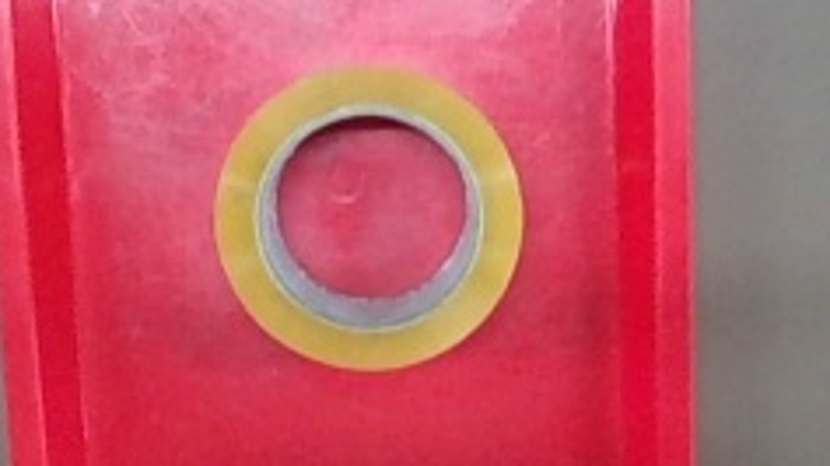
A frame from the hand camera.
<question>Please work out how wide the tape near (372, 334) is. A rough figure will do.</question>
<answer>0.11 metres</answer>
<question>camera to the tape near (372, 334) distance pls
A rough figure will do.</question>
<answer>0.50 metres</answer>
